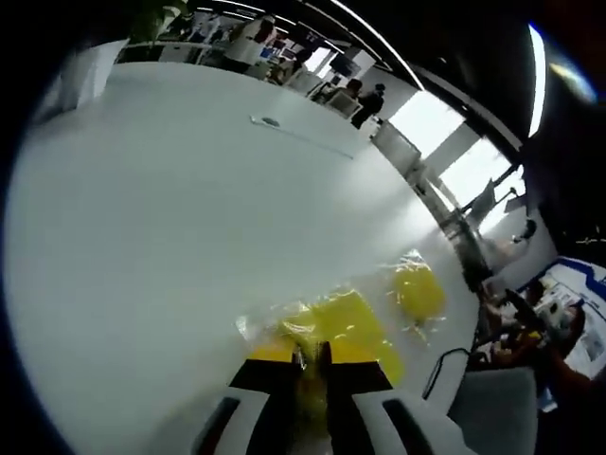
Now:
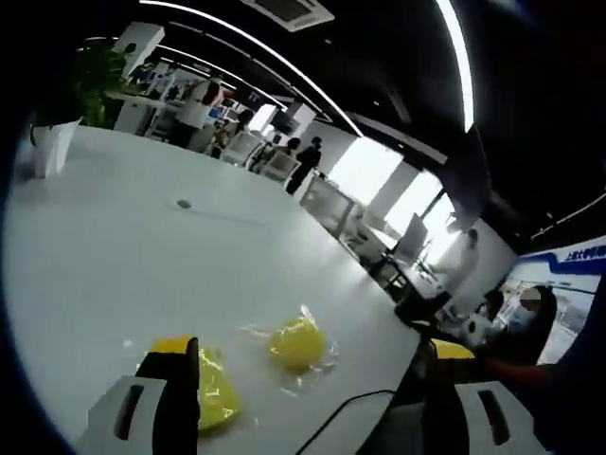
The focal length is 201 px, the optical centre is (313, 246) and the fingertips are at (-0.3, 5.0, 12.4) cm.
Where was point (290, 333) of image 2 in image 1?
[414, 278]
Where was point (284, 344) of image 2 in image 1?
[409, 289]
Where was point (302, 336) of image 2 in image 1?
[426, 281]
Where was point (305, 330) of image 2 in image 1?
[427, 275]
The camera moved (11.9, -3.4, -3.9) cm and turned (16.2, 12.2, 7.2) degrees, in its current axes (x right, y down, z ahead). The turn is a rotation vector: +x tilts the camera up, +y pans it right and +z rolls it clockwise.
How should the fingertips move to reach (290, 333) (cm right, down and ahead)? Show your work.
In image 1: (414, 278)
Lens distortion: too large to triangulate
Estimated depth ≈ 26.2 cm
Right of the camera ≈ -3.1 cm
Down from the camera ≈ 12.2 cm
Offset = (right, down, depth) - fingertips = (-3.1, 12.2, 26.2) - (-0.3, 5.0, 12.4) = (-2.8, 7.2, 13.8) cm
Between the fingers? no
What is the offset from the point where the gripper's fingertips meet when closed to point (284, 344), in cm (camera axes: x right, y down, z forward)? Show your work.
In image 1: (409, 289)
Lens distortion: too large to triangulate
Estimated depth ≈ 25.3 cm
Right of the camera ≈ -4.0 cm
Down from the camera ≈ 13.5 cm
Offset = (right, down, depth) - fingertips = (-4.0, 13.5, 25.3) - (-0.3, 5.0, 12.4) = (-3.7, 8.5, 12.9) cm
Between the fingers? no
